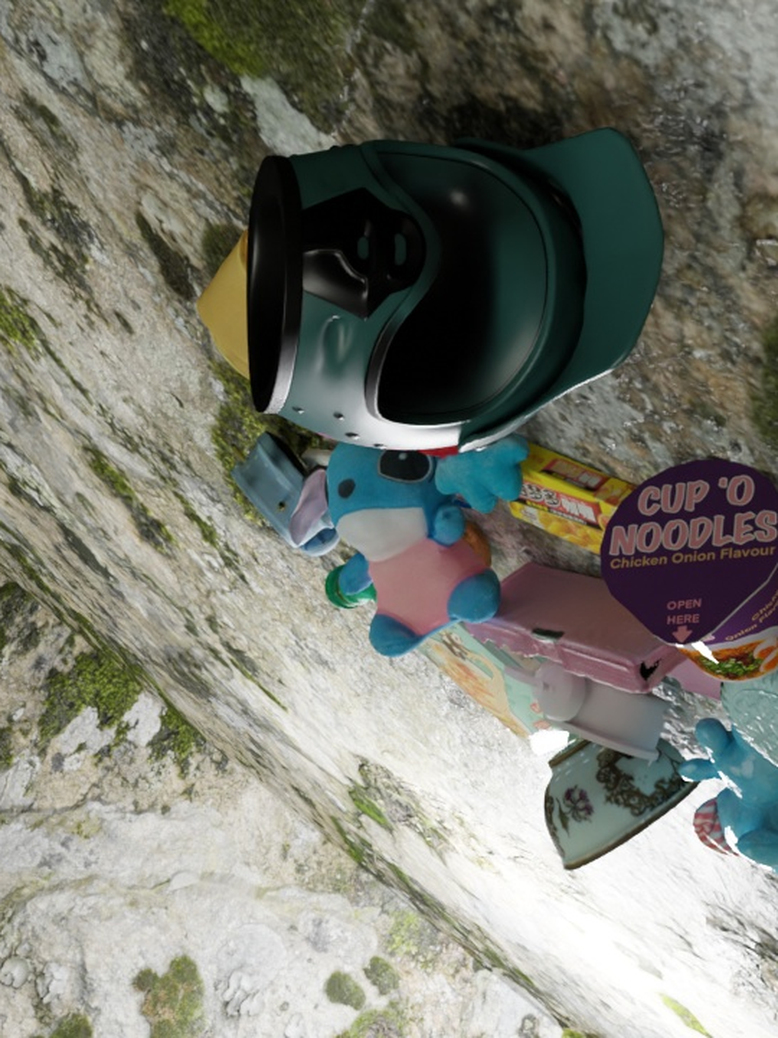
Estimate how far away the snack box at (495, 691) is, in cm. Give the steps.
Edges: (436, 633), (568, 742)
True size: about 17.0 cm
Size in the image = sqrt((568 - 436)^2 + (742 - 633)^2) = 171 px
Focal length: about 1320 px
Distance from the camera = focal length * true size / size in the image = 1320 * 17.0 / 171 = 131.2 cm
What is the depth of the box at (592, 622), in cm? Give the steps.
Edges: (500, 605), (719, 683)
True size: about 18.9 cm
Size in the image = sqrt((719 - 500)^2 + (683 - 605)^2) = 232 px
Distance from the camera = focal length * true size / size in the image = 1320 * 18.9 / 232 = 107.5 cm
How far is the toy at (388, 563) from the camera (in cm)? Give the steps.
Edges: (338, 445), (437, 632)
True size: about 17.6 cm
Size in the image = sqrt((437 - 338)^2 + (632 - 445)^2) = 212 px
Distance from the camera = focal length * true size / size in the image = 1320 * 17.6 / 212 = 109.6 cm
